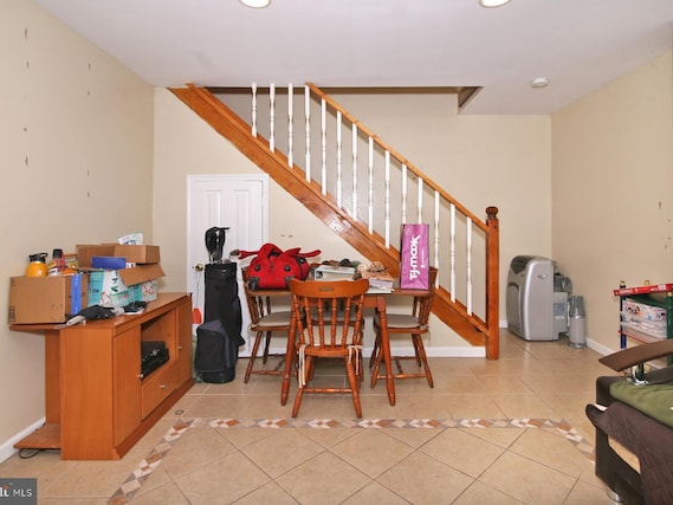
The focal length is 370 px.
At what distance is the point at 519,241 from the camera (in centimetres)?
468

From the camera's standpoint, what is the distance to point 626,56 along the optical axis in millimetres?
3025

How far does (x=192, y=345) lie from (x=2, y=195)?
1.67 m

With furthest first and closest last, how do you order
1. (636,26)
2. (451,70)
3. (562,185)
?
(562,185), (451,70), (636,26)

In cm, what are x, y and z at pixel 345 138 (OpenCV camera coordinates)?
(11, -138, 453)

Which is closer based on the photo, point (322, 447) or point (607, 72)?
point (322, 447)

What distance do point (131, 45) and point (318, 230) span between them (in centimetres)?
211

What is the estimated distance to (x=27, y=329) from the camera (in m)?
2.00

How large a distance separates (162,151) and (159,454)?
2.78m

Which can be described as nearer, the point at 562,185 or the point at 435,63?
the point at 435,63

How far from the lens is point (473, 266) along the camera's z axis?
4612mm

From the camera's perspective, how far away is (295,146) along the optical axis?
181 inches

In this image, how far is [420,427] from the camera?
7.55 ft

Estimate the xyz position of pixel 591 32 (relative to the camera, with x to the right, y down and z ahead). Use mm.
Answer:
(1812, -1560, 2658)

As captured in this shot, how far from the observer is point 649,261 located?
316cm

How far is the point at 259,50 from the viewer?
2.92 metres

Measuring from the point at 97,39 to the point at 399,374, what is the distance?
3.44m

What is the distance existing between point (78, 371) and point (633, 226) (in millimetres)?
4318

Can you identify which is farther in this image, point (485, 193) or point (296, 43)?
point (485, 193)

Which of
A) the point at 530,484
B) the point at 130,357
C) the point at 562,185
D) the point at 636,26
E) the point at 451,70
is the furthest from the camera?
the point at 562,185

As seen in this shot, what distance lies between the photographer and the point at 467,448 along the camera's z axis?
2078mm

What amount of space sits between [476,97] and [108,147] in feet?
11.7

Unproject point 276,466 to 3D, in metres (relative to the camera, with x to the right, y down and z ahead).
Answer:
(-0.31, 1.11, 1.92)
